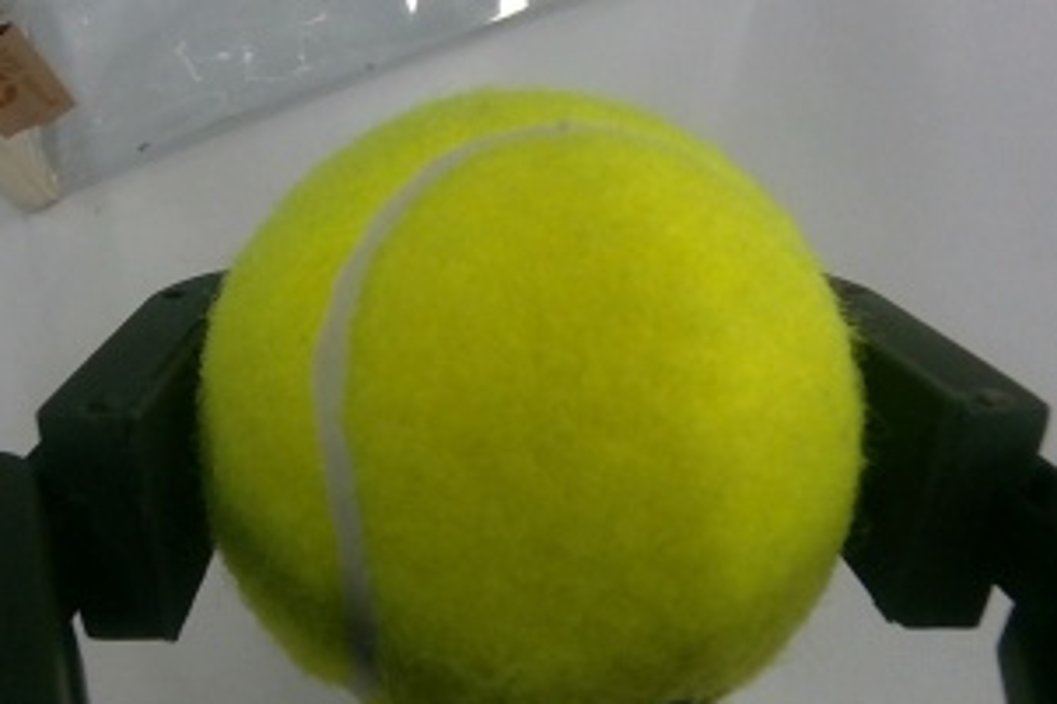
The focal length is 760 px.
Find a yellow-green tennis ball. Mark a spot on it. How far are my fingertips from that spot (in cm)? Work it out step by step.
Where the fingertips would meet: at (510, 380), depth ≈ 11.2 cm
Yellow-green tennis ball: at (530, 404), depth ≈ 6.3 cm
Ahead = object depth − fingertip depth = 6.3 − 11.2 = -4.9 cm
Right of the fingertips ≈ -0.2 cm
Down from the fingertips ≈ -0.1 cm
Straight-line distance = √(ahead² + right² + down²) = √((-4.9)² + (-0.2)² + (-0.1)²) = 4.9 cm
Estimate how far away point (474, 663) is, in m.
0.062
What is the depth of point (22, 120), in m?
0.172
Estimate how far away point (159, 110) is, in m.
0.203
